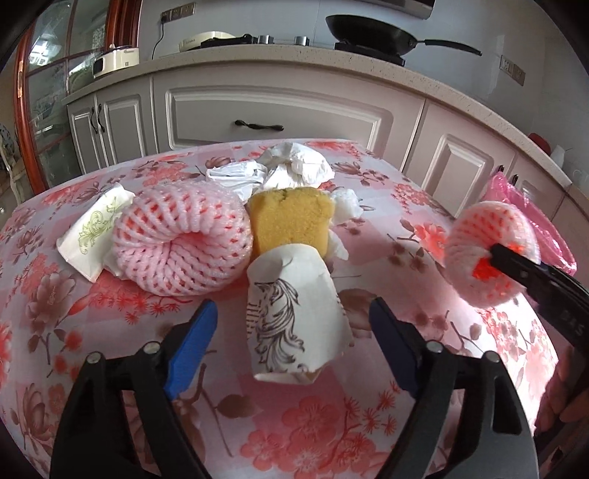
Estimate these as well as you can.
> Check if the printed paper wrapper at <294, 313> is closer to camera than the surface at <340, 213>. Write 1 for yes and 0 for no.
1
> Which is closer: the yellow sponge at <291, 217>, the surface at <398, 287>?
yellow sponge at <291, 217>
> Quick one: the surface at <364, 82> or the surface at <289, 173>, which is farther out from the camera?
surface at <364, 82>
